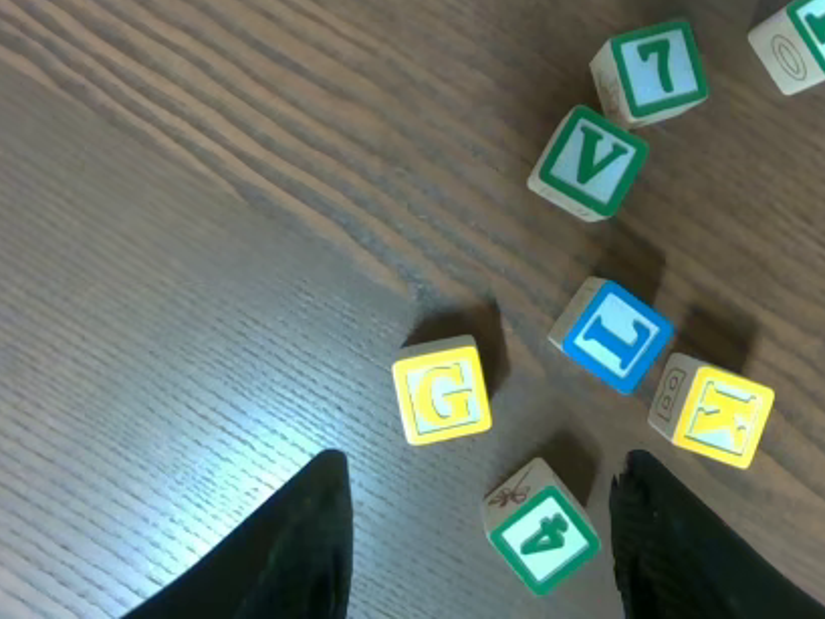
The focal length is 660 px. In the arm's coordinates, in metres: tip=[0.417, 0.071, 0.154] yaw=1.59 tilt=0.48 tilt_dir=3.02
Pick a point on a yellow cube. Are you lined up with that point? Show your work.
Yellow cube: pixel (438, 376)
Going straight down, the gripper lands at: (445, 361)
Offset right in the picture ≈ -0.002 m
Offset up in the picture ≈ -0.005 m
Picture right, in the arm's axes = (cos(yaw), sin(yaw)) = (cos(1.59), sin(1.59)) = (-0.019, 1.000)
Picture up, in the arm's axes = (-sin(yaw), cos(yaw)) = (-1.000, -0.019)
Move = offset right × picture right + offset up × picture up = -0.002 × (-0.019, 1.000) + (-0.005) × (-1.000, -0.019) = (0.005, -0.002) m
New position = tip + move = (0.417, 0.071) + (0.005, -0.002) = (0.422, 0.069) m
Distance to move = √(0.005² + (-0.002)²) = 0.005 m
Lined up (within 0.02 m)? 0.005 < 0.02, so yes
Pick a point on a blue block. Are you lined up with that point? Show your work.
Blue block: pixel (618, 337)
Going straight down, the gripper lands at: (445, 361)
Offset right in the picture ≈ 0.060 m
Offset up in the picture ≈ 0.009 m
Picture right, in the arm's axes = (cos(yaw), sin(yaw)) = (cos(1.59), sin(1.59)) = (-0.019, 1.000)
Picture up, in the arm's axes = (-sin(yaw), cos(yaw)) = (-1.000, -0.019)
Move = offset right × picture right + offset up × picture up = 0.060 × (-0.019, 1.000) + 0.009 × (-1.000, -0.019) = (-0.010, 0.060) m
New position = tip + move = (0.417, 0.071) + (-0.010, 0.060) = (0.407, 0.131) m
Distance to move = √((-0.010)² + 0.060²) = 0.061 m
Lined up (within 0.02 m)? 0.061 ≥ 0.02, so no
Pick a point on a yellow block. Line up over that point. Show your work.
Yellow block: pixel (729, 400)
Going straight down, the gripper lands at: (445, 361)
Offset right in the picture ≈ 0.100 m
Offset up in the picture ≈ -0.013 m
Picture right, in the arm's axes = (cos(yaw), sin(yaw)) = (cos(1.59), sin(1.59)) = (-0.019, 1.000)
Picture up, in the arm's axes = (-sin(yaw), cos(yaw)) = (-1.000, -0.019)
Move = offset right × picture right + offset up × picture up = 0.100 × (-0.019, 1.000) + (-0.013) × (-1.000, -0.019) = (0.011, 0.100) m
New position = tip + move = (0.417, 0.071) + (0.011, 0.100) = (0.428, 0.171) m
Distance to move = √(0.011² + 0.100²) = 0.101 m
Lined up already (within 0.02 m)? 0.101 ≥ 0.02, so no
